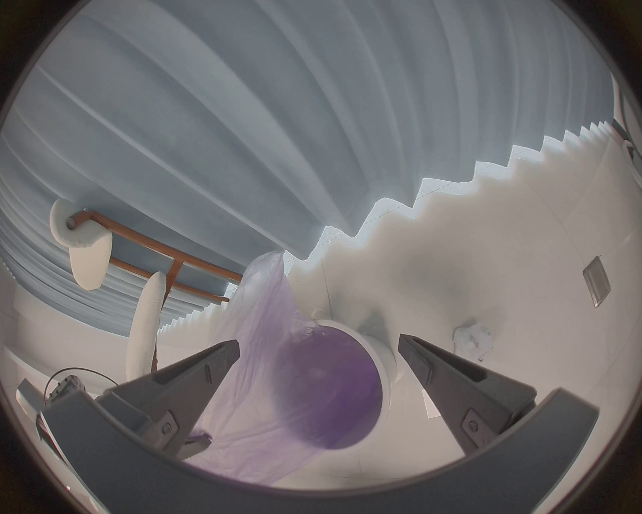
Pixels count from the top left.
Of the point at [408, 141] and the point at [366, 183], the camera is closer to the point at [408, 141].
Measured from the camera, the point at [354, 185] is 47.3 centimetres away.
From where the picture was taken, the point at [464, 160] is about 36.7 centimetres away.
